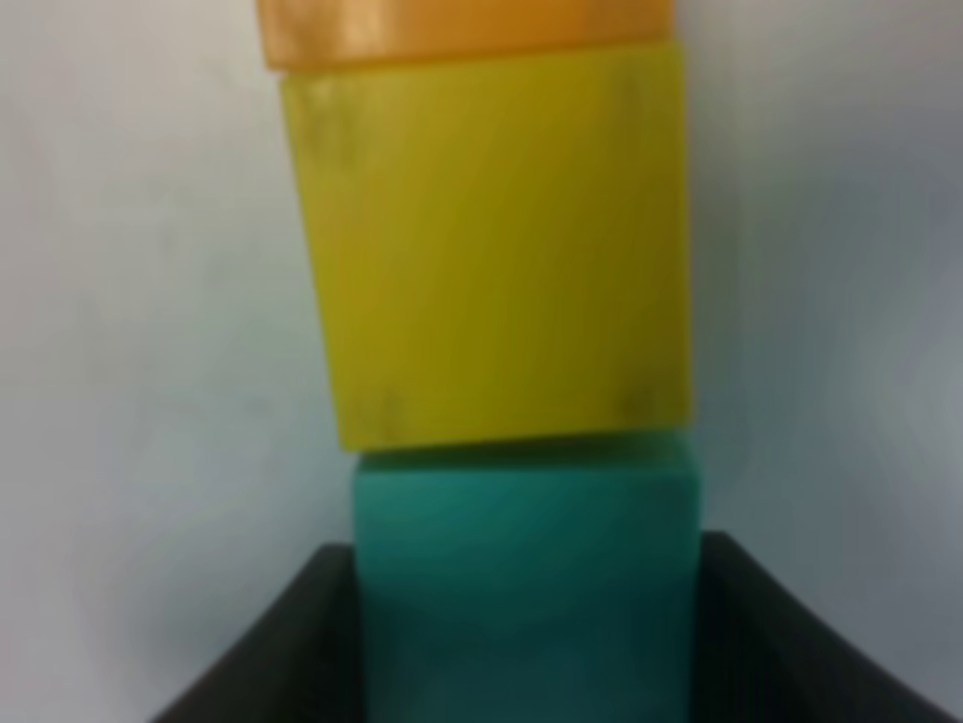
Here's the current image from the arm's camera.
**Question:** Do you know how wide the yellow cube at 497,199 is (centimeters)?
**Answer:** 4.2 centimeters.

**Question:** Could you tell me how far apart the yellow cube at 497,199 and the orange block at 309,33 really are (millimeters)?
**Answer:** 26 millimeters.

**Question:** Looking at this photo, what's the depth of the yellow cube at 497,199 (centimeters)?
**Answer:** 10.2 centimeters.

